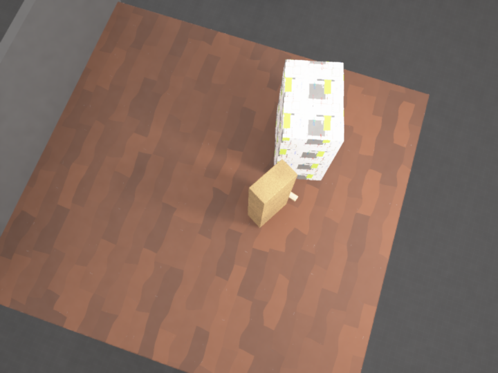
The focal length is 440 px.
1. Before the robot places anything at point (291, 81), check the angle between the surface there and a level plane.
Approx. 0 degrees
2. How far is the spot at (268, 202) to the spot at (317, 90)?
Approx. 0.226 m
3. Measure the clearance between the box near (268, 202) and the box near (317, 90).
Approx. 0.033 m
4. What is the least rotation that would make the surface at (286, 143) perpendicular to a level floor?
Approx. 0 degrees
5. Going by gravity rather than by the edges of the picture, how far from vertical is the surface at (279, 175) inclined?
Approx. 90 degrees
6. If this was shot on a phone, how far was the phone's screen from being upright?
Approx. 74 degrees
